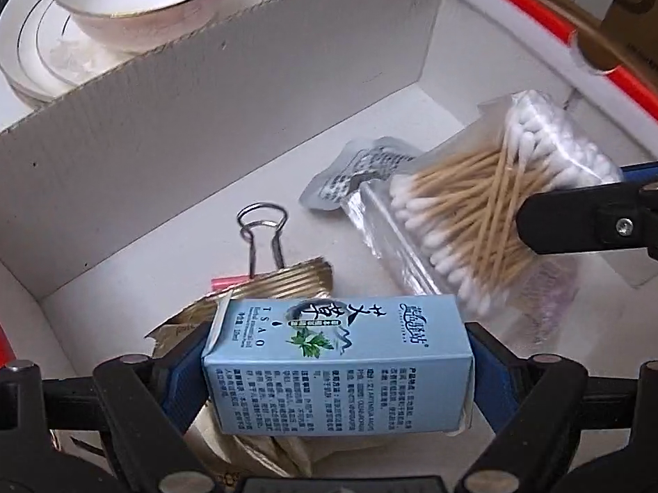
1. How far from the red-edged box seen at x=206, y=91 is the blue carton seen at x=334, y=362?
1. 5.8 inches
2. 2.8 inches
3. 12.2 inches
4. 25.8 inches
1.
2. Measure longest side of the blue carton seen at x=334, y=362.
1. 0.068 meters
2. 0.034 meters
1.
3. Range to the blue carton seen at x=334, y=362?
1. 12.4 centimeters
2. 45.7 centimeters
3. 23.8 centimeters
1.
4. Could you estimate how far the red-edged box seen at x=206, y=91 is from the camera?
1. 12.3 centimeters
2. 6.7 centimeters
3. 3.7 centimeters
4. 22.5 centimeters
4.
